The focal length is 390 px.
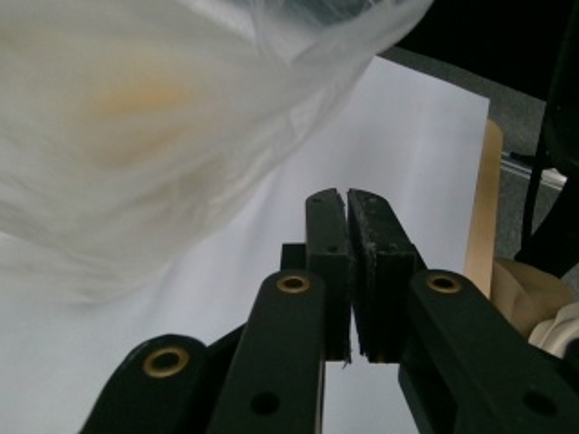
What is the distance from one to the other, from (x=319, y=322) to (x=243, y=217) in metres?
0.283

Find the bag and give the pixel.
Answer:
(100, 136)

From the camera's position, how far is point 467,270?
1.169ft

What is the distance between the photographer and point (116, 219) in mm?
307

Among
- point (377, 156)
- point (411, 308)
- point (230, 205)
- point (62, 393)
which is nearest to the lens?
point (411, 308)

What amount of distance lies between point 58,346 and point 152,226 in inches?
4.13

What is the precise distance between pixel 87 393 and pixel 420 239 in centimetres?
28.9

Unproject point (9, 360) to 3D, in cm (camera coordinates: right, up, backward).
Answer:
(-18.7, -9.7, -26.9)

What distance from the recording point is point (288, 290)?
0.243 feet

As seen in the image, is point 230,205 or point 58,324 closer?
point 58,324

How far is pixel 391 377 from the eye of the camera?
297 mm

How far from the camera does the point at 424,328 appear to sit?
6.6 cm

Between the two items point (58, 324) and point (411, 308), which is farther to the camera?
point (58, 324)

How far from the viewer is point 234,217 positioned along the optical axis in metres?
0.343

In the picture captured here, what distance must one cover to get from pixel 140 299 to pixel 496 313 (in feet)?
0.924

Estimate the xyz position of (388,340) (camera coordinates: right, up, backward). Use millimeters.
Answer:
(22, -27, -85)

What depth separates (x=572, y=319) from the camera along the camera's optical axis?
356 mm

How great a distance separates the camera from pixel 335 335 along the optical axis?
0.081 meters
